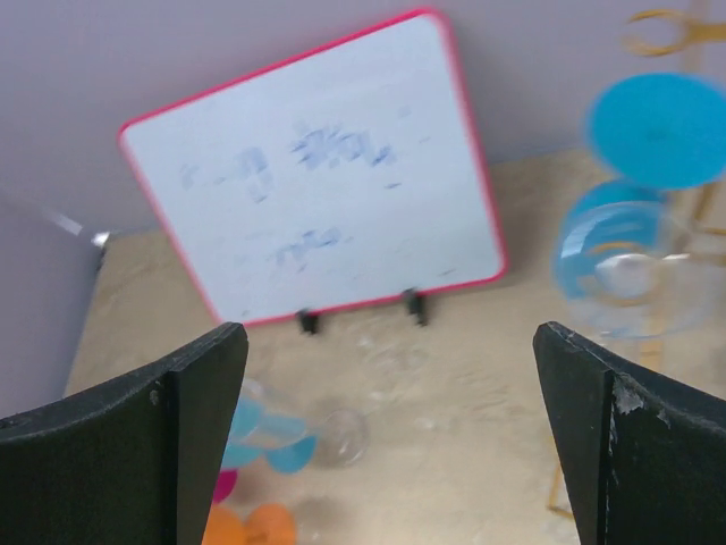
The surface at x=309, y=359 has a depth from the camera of 0.669 m.
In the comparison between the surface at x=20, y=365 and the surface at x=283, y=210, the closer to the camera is the surface at x=283, y=210.
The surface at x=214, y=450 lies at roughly 0.125 m from the camera.
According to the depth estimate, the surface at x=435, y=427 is 0.565 m from the camera.
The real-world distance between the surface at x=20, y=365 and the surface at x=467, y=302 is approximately 0.721 m.
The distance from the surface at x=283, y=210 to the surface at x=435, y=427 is 0.314 m.
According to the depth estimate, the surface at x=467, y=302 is 0.609 m from the camera.
